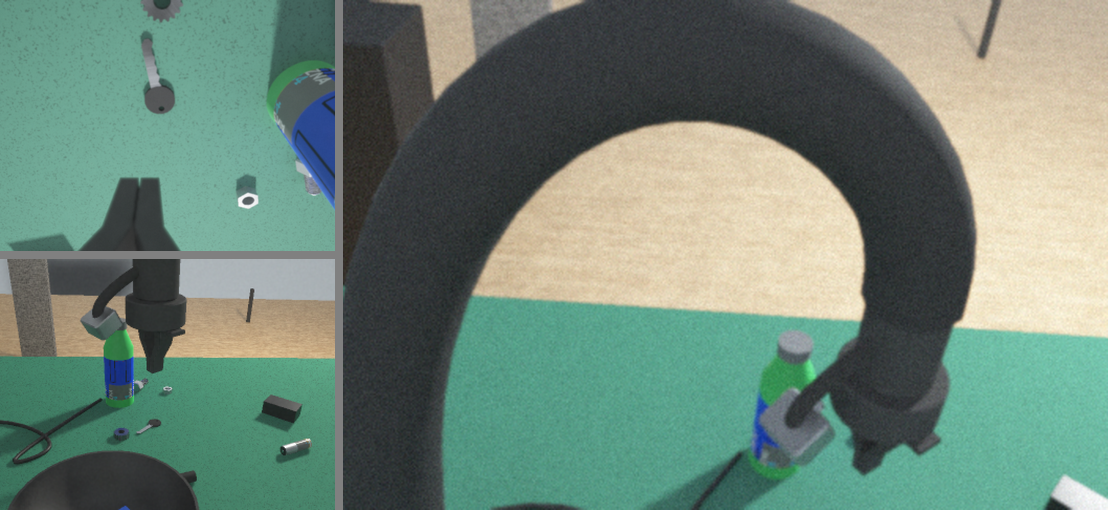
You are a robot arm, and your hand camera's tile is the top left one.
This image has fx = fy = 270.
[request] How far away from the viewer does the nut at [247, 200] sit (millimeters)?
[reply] 236
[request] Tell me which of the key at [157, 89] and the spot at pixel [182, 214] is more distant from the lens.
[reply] spot at pixel [182, 214]
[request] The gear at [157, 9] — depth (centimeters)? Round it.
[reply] 15
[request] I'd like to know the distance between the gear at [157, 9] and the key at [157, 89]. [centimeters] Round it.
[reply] 5
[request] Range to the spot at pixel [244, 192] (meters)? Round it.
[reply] 0.23
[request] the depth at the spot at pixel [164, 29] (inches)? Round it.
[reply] 6
